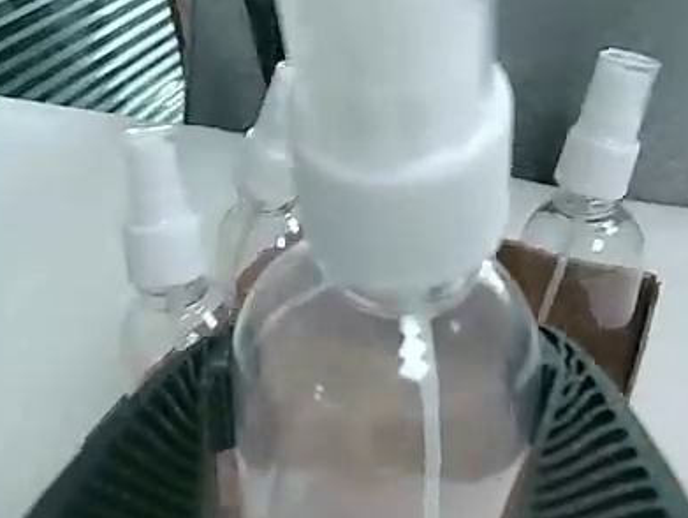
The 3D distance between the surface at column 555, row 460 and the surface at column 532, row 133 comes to 0.358 m.
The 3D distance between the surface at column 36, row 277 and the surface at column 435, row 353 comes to 0.379 m.
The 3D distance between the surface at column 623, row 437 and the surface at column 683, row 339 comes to 0.289 m.
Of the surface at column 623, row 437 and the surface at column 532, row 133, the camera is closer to the surface at column 623, row 437.
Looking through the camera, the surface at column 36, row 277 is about 0.441 m away.
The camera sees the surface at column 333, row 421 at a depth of 0.110 m.
